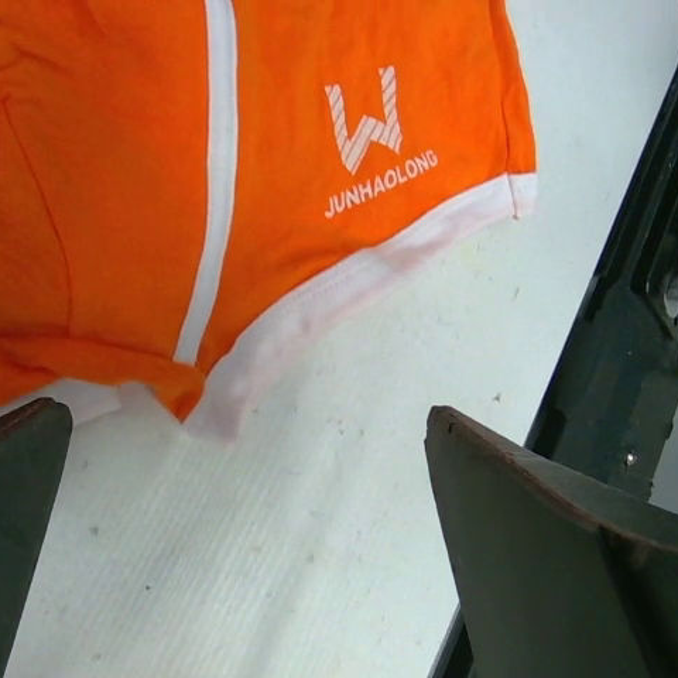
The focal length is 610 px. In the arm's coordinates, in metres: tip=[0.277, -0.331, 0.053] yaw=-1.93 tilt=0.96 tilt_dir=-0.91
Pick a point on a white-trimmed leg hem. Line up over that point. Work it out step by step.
White-trimmed leg hem: at (221, 389)
Going straight down, the gripper lands at: (166, 390)
Gap right in the image ≈ 0.020 m
Gap up in the image ≈ -0.002 m
Image right, in the arm's axes = (cos(yaw), sin(yaw)) = (cos(-1.93), sin(-1.93)) = (-0.352, -0.936)
Image up, in the arm's axes = (-sin(yaw), cos(yaw)) = (0.936, -0.352)
Move = gap right × image right + gap up × image up = 0.020 × (-0.352, -0.936) + (-0.002) × (0.936, -0.352) = (-0.009, -0.018) m
Target = tip + move = (0.277, -0.331) + (-0.009, -0.018) = (0.268, -0.349) m
Distance to move = √((-0.009)² + (-0.018)²) = 0.02012 m
Already lined up (within 0.02 m)? 0.02012 ≥ 0.02, so no
